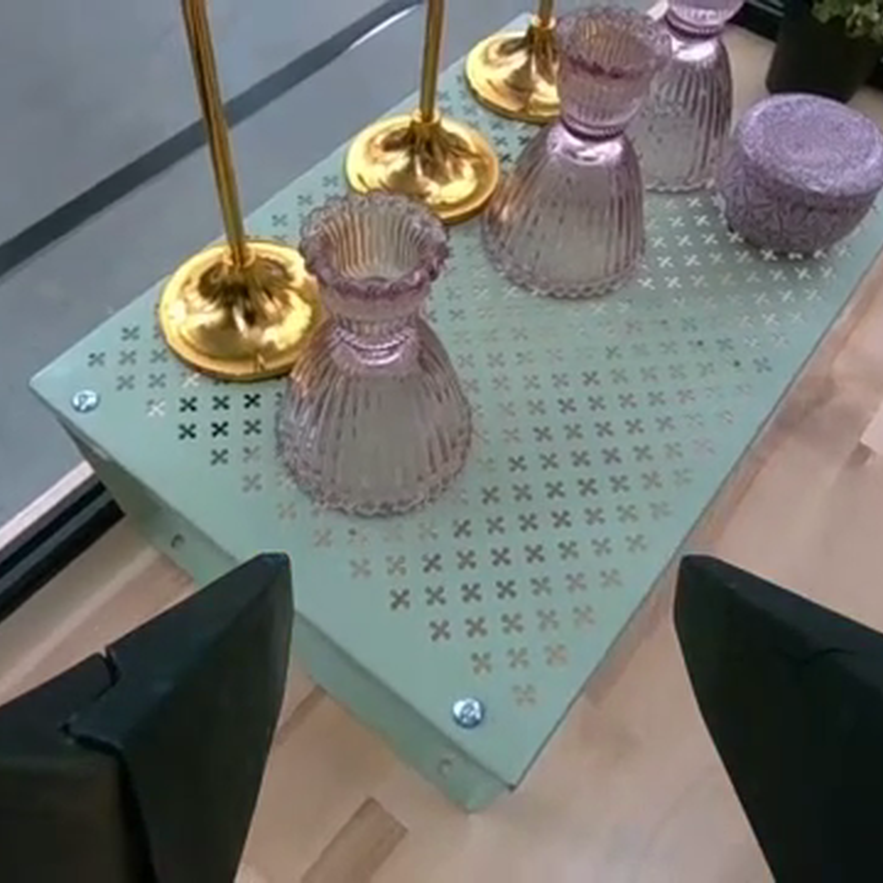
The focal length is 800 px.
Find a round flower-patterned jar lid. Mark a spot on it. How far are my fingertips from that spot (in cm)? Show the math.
Where the fingertips would meet: at (490, 588), depth ≈ 11.0 cm
Round flower-patterned jar lid: at (810, 143), depth ≈ 31.0 cm
Ahead = object depth - fingertip depth = 31.0 - 11.0 = 20.0 cm
Right of the fingertips ≈ 14.5 cm
Down from the fingertips ≈ -13.9 cm
Total distance = √(ahead² + right² + down²) = √(20.0² + 14.5² + (-13.9)²) = 28.3 cm
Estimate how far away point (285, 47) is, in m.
2.000
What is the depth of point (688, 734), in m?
0.363
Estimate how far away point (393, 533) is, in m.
0.262
